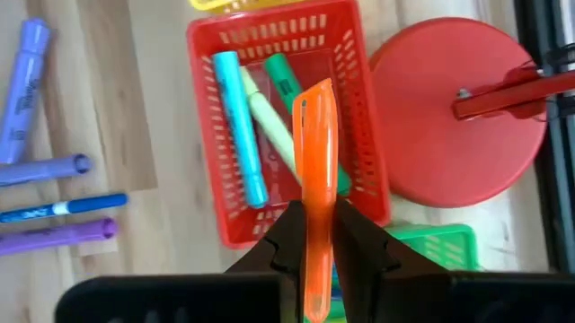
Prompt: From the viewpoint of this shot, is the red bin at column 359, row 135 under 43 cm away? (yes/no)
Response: yes

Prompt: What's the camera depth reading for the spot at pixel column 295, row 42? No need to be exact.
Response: 22 cm

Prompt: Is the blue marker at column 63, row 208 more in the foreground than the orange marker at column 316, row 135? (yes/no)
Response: no

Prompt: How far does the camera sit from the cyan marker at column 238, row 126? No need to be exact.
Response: 22 cm

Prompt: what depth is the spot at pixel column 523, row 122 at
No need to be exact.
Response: 22 cm

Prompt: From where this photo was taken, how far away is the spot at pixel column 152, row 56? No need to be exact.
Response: 25 cm

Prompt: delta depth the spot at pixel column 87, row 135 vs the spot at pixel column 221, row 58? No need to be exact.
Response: 4 cm

